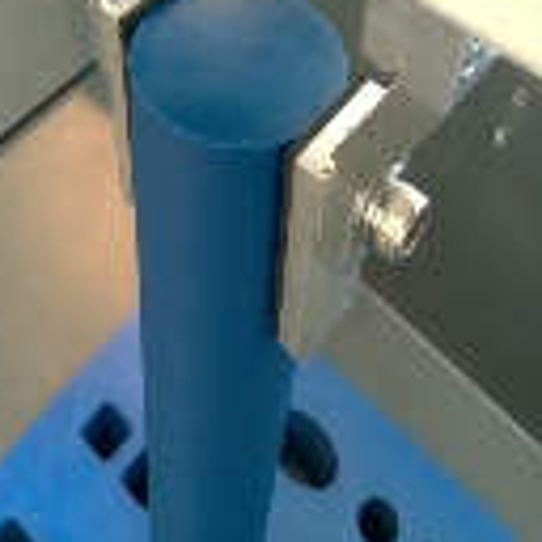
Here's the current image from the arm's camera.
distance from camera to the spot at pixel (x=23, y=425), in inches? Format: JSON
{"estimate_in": 16.3}
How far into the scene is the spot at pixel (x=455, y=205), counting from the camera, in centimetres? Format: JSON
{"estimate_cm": 42.0}
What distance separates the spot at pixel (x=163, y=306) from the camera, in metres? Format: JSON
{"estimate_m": 0.140}
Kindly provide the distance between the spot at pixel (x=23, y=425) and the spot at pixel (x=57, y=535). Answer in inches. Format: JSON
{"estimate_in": 4.1}
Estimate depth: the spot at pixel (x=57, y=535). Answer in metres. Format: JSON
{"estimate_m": 0.327}
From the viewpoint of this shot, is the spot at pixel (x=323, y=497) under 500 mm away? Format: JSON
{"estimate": true}
